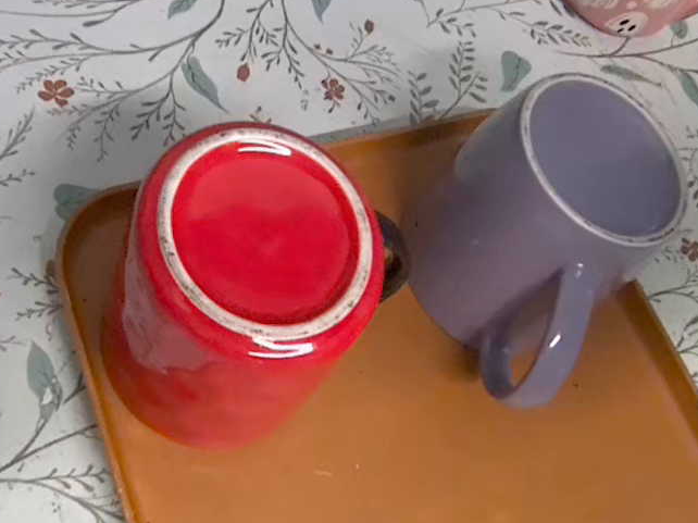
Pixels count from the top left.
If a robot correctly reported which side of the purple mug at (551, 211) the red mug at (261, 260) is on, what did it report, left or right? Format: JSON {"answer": "left"}
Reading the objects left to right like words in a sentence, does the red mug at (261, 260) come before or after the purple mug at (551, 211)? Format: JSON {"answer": "before"}
